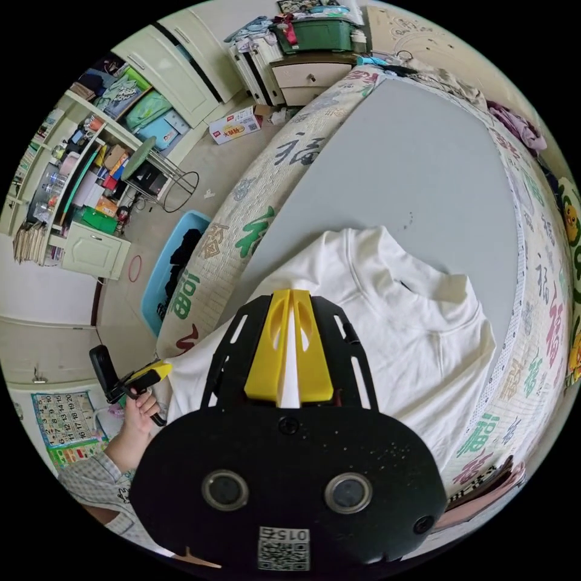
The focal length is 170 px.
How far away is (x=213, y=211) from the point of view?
42.17 inches

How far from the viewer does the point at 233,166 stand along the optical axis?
1090 millimetres

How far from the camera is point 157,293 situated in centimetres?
79.8

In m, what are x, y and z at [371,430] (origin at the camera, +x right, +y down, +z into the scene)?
(0.026, 0.043, 0.042)

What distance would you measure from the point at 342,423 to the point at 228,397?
0.04 m

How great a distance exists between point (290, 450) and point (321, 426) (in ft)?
0.04

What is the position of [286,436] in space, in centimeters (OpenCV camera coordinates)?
(-0.2, 4.2, 4.2)

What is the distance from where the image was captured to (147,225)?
4.356 feet

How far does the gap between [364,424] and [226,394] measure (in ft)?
0.17

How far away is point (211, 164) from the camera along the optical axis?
1.17 meters

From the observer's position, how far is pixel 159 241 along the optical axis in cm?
122.5

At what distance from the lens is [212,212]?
107.7 centimetres

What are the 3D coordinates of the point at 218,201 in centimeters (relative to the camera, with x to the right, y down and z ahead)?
(-54.3, -70.0, 107.5)

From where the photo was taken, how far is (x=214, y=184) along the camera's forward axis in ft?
3.67

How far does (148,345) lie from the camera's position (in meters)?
1.12
